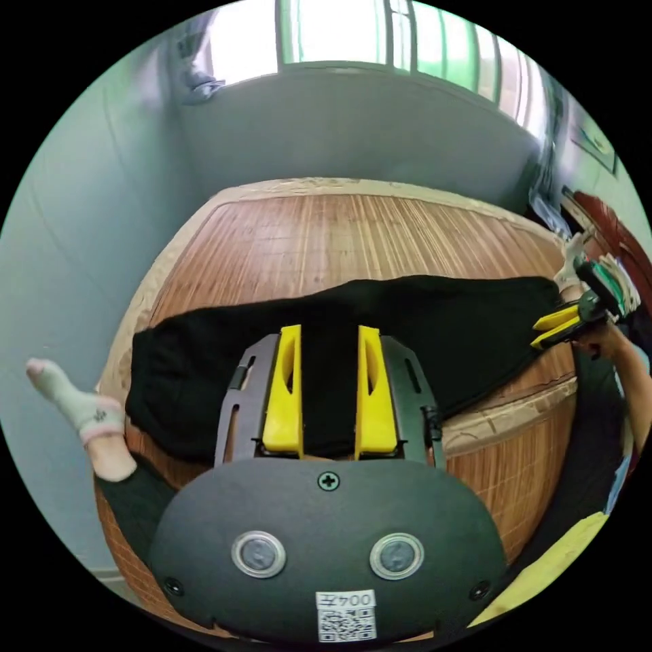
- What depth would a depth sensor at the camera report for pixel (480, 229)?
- The depth is 21.3 inches.
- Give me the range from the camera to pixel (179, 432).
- 8.8 inches or so.
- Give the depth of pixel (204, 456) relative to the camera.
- Pixel (204, 456) sits about 8.5 inches away.
